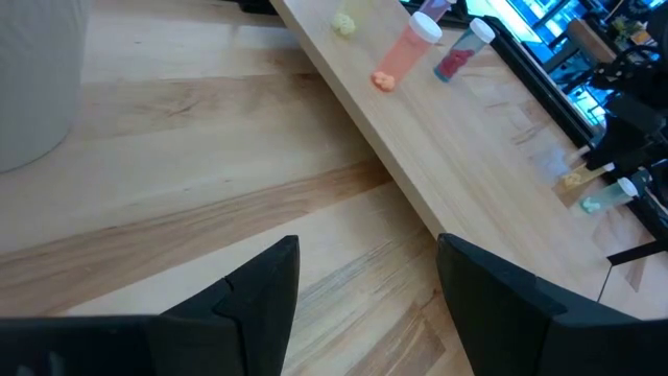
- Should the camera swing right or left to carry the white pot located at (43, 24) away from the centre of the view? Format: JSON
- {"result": "right"}
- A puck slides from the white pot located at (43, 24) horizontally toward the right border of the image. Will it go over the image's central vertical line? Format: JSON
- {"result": "yes"}
